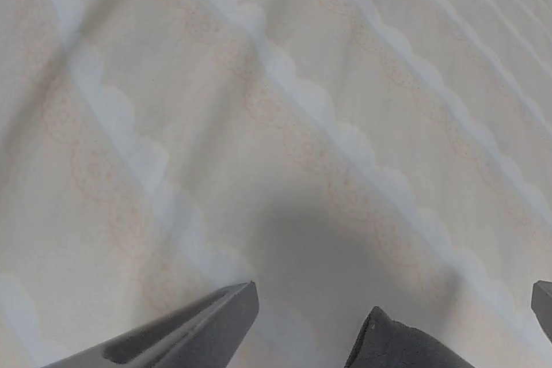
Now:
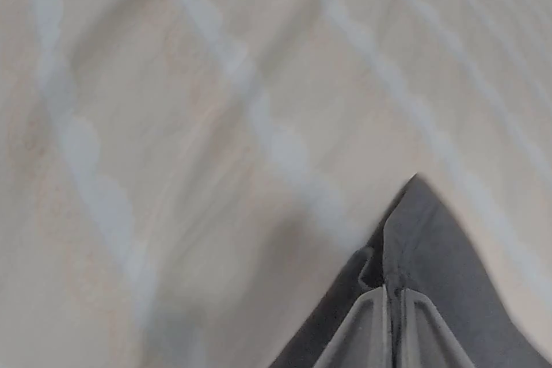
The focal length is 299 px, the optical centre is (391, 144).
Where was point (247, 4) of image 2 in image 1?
[164, 86]
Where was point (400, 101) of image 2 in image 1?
[369, 181]
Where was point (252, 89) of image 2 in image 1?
[182, 212]
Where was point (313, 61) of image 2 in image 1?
[253, 153]
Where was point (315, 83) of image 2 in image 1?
[259, 184]
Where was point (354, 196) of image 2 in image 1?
[321, 322]
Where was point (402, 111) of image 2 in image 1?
[372, 195]
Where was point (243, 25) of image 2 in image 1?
[161, 119]
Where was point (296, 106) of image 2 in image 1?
[237, 223]
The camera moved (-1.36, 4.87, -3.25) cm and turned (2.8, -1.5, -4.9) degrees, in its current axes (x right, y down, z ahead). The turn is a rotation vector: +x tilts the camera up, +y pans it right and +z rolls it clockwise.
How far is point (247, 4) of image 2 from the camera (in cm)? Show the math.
Match in image 1: (164, 86)
Lens distortion: too large to triangulate
Depth by eye ≈ 14.6 cm
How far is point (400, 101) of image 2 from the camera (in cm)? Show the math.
Match in image 1: (369, 181)
Lens distortion: small
With the camera's turn undone = (369, 181) rotated by (-2.8, 1.5, 4.9) degrees = (373, 194)
Parallax in y = 194 - 101 = 93 px
Pixels from centre = 194 - 144 = 50 px
Depth = (focal length × move down - pixels from centre × move ahead) / parallax = (299 × 4.87 - 50 × (-3.25)) / 93 = (1456.13 - (-162.5)) / 93 = 1618.63 / 93 = 17.4 cm
